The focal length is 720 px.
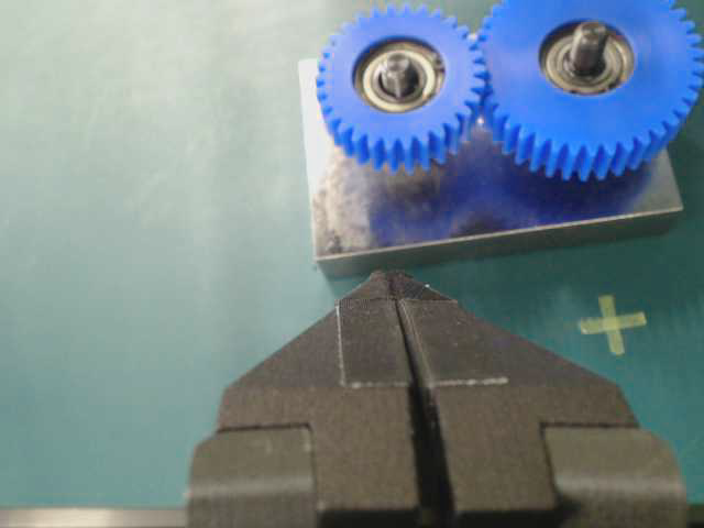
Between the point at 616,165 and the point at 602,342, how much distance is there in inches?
2.98

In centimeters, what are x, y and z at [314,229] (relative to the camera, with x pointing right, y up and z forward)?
(-1.4, 1.9, 30.5)

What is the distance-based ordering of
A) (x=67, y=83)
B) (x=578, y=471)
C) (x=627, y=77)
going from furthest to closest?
(x=67, y=83) → (x=627, y=77) → (x=578, y=471)

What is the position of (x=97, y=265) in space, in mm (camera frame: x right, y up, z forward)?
(-119, 4, 341)

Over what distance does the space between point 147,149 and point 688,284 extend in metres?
0.26

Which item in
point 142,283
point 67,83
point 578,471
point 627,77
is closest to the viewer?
point 578,471

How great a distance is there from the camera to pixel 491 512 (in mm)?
76

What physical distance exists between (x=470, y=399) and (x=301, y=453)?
0.02m

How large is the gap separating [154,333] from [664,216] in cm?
22.5

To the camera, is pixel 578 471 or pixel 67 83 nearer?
pixel 578 471

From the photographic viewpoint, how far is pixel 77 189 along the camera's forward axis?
1.174ft

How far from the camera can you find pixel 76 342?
329 millimetres

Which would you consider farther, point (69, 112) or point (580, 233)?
point (69, 112)

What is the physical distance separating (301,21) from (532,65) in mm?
151

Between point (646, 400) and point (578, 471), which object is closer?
point (578, 471)

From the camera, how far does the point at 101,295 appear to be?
335 millimetres

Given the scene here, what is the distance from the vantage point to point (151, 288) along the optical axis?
1.091 feet

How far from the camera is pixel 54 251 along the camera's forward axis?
1.141ft

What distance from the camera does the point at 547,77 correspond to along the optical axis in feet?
0.88

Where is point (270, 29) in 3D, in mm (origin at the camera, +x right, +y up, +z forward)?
(-41, 129, 375)

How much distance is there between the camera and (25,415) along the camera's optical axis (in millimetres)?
321

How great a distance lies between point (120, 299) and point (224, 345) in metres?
0.06

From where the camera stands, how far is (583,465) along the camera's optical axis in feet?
0.26
